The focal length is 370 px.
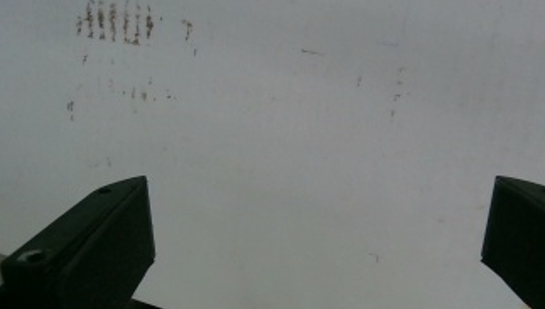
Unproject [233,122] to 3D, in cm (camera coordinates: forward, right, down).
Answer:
(28.4, -3.0, -2.4)

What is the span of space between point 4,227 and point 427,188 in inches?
15.46

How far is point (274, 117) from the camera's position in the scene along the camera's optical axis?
0.901 ft

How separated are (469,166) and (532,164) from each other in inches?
1.47

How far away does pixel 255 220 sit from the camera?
289 millimetres

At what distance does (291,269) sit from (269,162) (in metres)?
0.086

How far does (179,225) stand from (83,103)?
0.133m

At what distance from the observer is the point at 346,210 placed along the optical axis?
26.8cm

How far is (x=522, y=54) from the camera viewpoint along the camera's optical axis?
0.227 metres

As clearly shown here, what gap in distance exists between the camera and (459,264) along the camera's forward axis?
251 millimetres

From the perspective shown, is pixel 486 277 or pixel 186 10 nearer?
pixel 486 277

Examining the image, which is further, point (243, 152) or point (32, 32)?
point (32, 32)

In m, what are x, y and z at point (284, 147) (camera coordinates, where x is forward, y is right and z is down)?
(0.275, 0.009, -0.005)

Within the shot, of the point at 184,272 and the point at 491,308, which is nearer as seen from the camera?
the point at 491,308

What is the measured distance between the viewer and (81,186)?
1.087 ft

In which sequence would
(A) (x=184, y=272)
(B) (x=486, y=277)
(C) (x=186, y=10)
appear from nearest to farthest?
1. (B) (x=486, y=277)
2. (C) (x=186, y=10)
3. (A) (x=184, y=272)

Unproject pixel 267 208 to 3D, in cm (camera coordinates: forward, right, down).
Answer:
(28.5, -0.4, 4.2)

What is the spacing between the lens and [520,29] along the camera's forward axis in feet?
0.741

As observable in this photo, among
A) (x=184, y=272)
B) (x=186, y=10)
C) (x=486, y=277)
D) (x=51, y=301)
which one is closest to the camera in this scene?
(x=51, y=301)

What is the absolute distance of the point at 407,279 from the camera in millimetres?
262

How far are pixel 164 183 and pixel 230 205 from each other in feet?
0.198

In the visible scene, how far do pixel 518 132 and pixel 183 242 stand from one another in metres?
0.263

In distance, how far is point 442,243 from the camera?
0.252 meters
